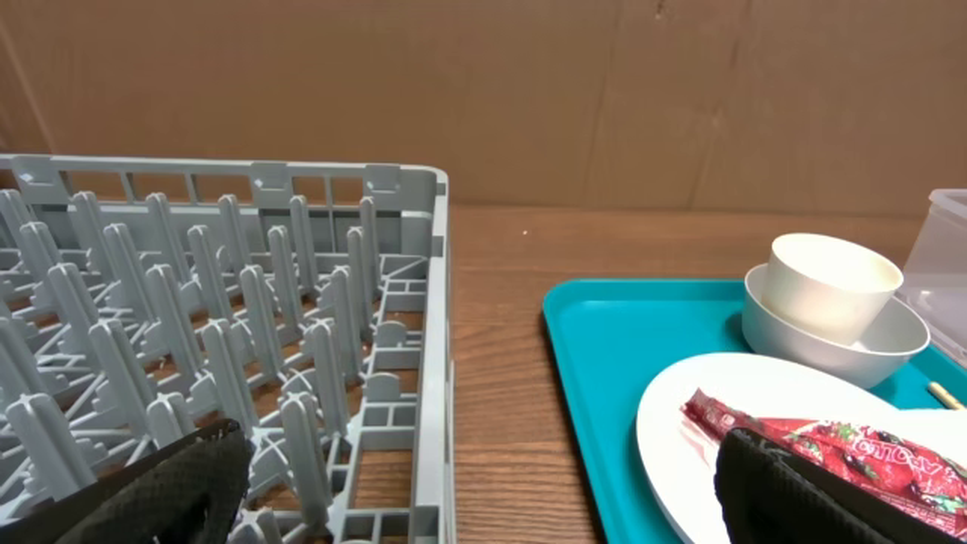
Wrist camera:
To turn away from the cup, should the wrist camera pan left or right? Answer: left
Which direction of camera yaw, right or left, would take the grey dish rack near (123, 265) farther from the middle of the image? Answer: right
